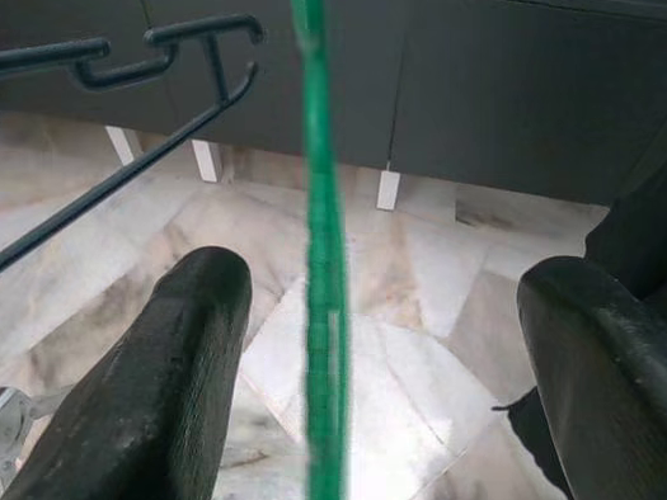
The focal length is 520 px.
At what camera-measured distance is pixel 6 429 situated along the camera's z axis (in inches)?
22.34

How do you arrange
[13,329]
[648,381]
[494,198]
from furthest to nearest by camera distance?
[494,198] → [13,329] → [648,381]

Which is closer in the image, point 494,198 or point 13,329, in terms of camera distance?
point 13,329

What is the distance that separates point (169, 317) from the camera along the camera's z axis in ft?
0.24

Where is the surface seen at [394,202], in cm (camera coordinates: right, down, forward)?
(13.1, -10.2, 110.6)

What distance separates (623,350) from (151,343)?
0.204 ft

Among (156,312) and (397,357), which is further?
(397,357)

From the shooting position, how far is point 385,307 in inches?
39.54

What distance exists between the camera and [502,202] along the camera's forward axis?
3.775 ft

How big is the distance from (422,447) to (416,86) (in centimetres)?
57.8

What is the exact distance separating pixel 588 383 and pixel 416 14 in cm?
69.4

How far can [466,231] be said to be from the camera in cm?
110.6

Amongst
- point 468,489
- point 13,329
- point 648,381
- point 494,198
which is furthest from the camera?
point 494,198

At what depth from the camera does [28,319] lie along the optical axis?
1.00 meters

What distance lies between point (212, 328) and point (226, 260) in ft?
0.08

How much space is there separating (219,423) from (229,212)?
1.09 metres

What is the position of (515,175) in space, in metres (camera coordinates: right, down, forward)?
(0.308, -0.126, 0.870)

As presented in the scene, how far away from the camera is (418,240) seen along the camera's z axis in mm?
1094

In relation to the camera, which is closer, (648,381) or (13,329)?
(648,381)

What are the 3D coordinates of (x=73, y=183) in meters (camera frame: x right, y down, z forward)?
(-0.591, -0.152, 1.198)

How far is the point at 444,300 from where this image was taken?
1012mm

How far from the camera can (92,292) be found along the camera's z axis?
40.68 inches

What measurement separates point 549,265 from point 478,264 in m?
1.00
